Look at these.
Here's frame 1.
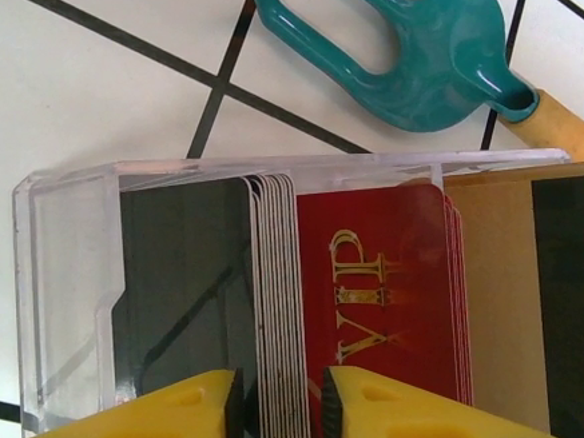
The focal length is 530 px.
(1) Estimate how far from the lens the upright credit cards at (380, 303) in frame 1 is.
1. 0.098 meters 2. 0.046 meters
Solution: 1
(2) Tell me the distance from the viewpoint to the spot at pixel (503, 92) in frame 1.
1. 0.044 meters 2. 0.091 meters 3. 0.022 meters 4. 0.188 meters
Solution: 4
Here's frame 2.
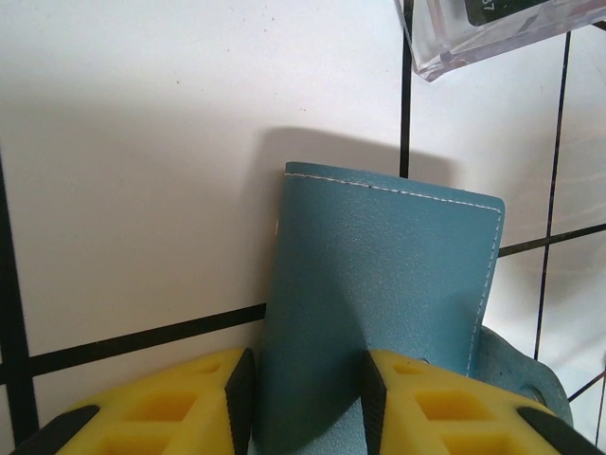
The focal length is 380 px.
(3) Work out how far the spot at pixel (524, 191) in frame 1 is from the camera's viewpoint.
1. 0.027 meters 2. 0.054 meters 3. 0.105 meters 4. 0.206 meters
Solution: 3
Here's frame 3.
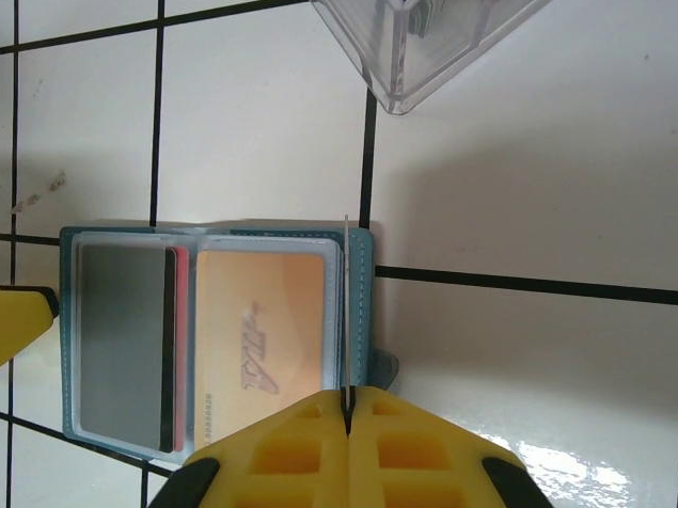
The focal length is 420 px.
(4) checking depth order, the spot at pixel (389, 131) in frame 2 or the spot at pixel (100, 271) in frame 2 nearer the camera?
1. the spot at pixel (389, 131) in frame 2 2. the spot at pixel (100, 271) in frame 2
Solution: 2
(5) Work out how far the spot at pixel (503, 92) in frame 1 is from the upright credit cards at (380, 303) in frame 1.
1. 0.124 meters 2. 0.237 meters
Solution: 1
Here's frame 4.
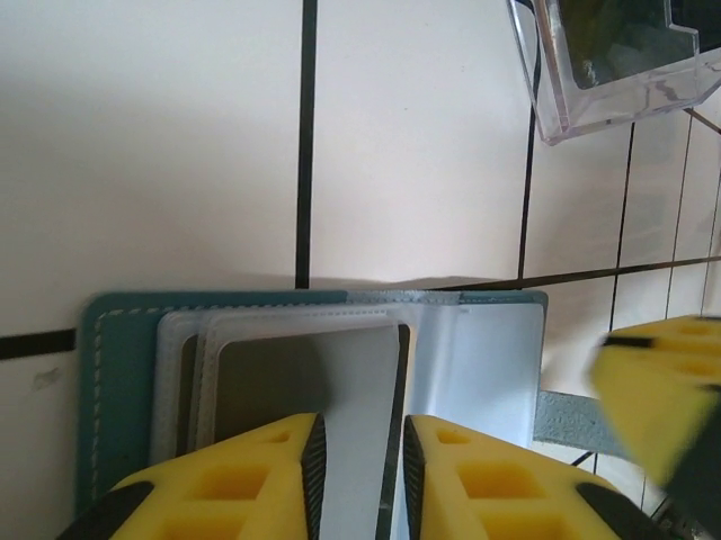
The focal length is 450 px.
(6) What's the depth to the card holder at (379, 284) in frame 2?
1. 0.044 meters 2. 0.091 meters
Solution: 2
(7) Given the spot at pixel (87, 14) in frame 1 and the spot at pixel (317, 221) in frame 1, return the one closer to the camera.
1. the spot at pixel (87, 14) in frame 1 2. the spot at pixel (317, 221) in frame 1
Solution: 2
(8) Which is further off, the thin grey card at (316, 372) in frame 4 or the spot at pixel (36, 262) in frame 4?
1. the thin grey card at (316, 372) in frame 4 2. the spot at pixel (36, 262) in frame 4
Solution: 1
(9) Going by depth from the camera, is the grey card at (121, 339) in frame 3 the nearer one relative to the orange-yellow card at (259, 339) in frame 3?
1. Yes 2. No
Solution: 2
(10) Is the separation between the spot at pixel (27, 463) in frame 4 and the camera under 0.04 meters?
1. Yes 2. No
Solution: 2
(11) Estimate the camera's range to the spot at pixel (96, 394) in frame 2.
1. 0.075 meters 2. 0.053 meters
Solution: 1
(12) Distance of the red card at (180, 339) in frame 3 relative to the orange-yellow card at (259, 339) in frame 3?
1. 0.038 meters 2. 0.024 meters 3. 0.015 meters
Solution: 1
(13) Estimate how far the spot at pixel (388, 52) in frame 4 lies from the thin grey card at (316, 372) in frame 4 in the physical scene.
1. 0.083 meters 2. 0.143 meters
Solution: 1
